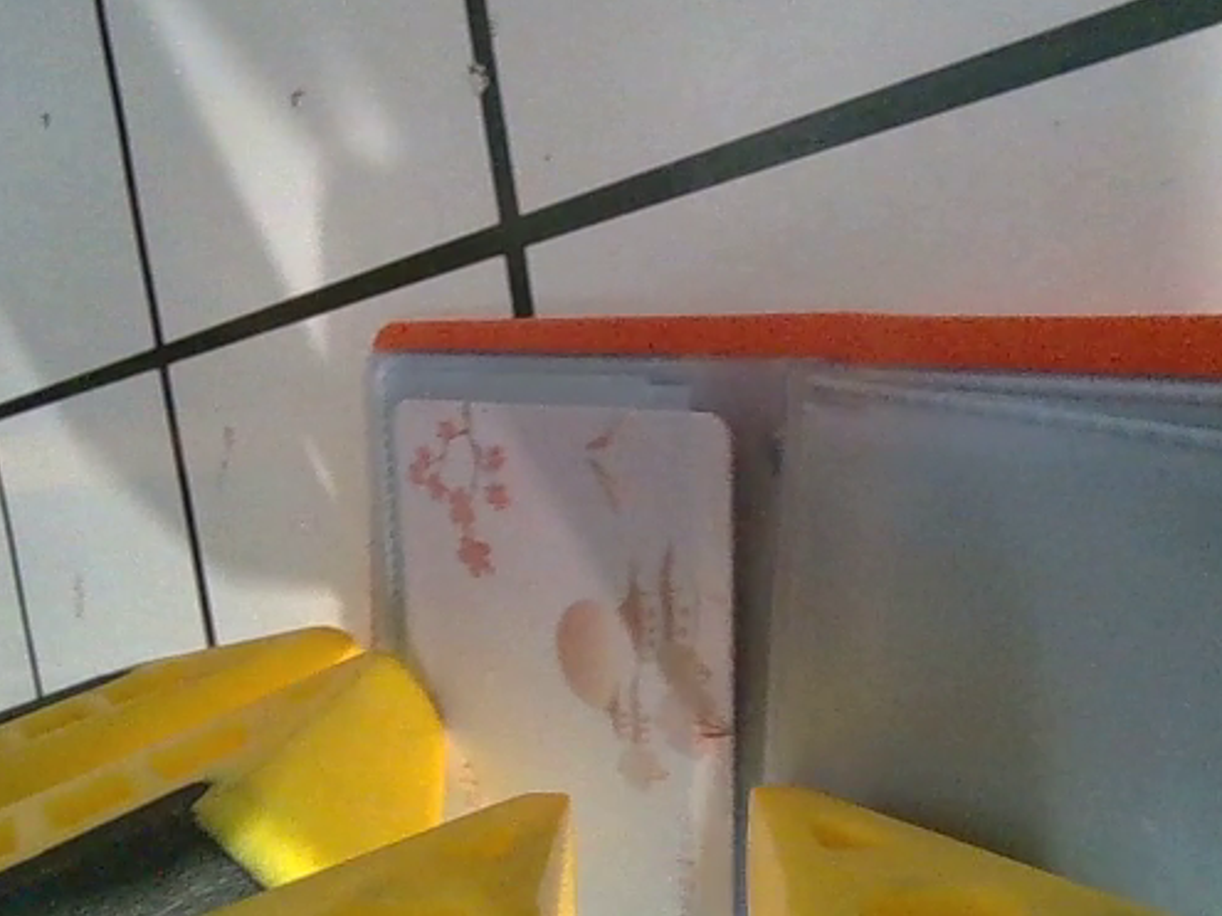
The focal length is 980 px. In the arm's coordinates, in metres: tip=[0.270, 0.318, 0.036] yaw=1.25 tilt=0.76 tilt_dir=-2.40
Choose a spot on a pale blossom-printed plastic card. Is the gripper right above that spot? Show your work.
Pale blossom-printed plastic card: at (564, 532)
Going straight down, the gripper lands at: (746, 788)
Gap right in the picture ≈ -0.026 m
Gap up in the picture ≈ 0.025 m
Picture right, in the arm's axes = (cos(yaw), sin(yaw)) = (cos(1.25), sin(1.25)) = (0.315, 0.949)
Picture up, in the arm's axes = (-sin(yaw), cos(yaw)) = (-0.949, 0.315)
Move = gap right × picture right + gap up × picture up = -0.026 × (0.315, 0.949) + 0.025 × (-0.949, 0.315) = (-0.032, -0.017) m
Target = tip + move = (0.270, 0.318) + (-0.032, -0.017) = (0.238, 0.301) m
Distance to move = √((-0.032)² + (-0.017)²) = 0.036 m
Lined up (within 0.02 m)? 0.036 ≥ 0.02, so no
